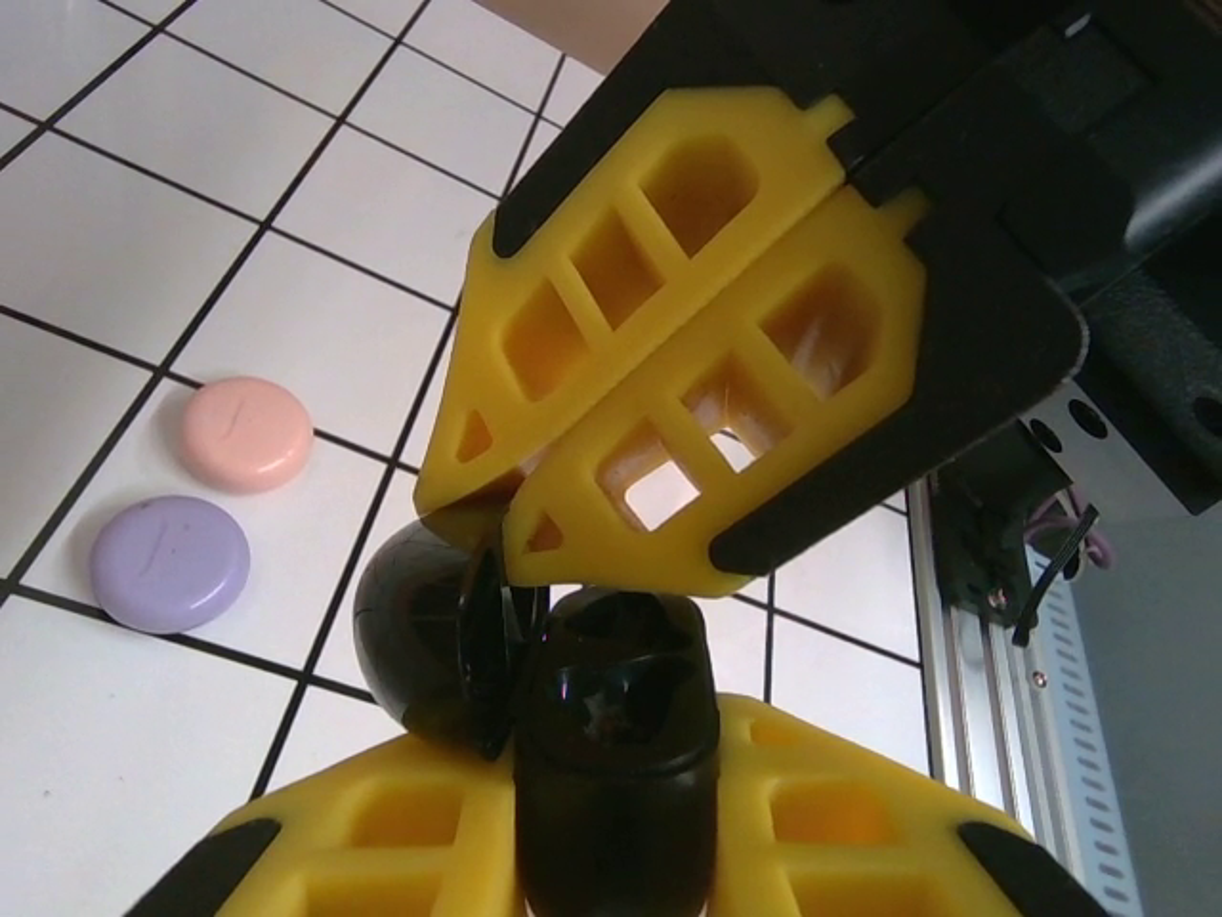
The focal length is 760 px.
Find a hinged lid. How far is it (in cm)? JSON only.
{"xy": [411, 640], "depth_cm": 7.0}
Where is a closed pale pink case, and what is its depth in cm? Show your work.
Position in the image: (251, 432)
Edge pixels: (247, 377), (247, 493)
Size in pixels = 493 - 377 = 116 px
True size ~ 4.8 cm
Distance from the camera = focal length * true size / size in pixels = 760 * 4.8 / 116 = 31.4 cm
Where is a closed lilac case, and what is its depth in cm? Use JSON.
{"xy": [174, 562], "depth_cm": 25.7}
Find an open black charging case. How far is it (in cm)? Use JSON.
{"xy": [611, 709], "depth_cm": 8.1}
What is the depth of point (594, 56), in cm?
58.5
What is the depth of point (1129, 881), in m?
0.40
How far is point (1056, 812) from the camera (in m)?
0.40
